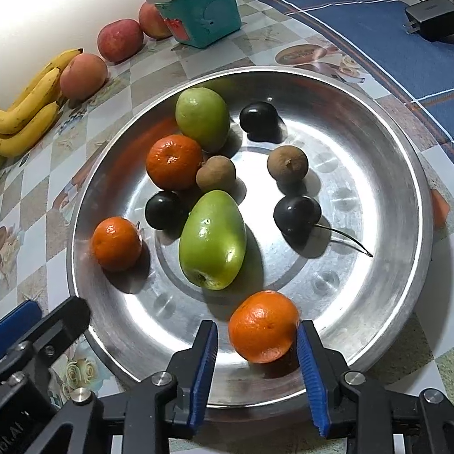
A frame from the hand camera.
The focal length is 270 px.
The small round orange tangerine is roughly 3.6 centimetres across.
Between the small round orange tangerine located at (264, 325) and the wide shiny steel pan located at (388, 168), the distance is 11.5 centimetres.
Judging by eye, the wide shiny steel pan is 14.0 centimetres from the camera.
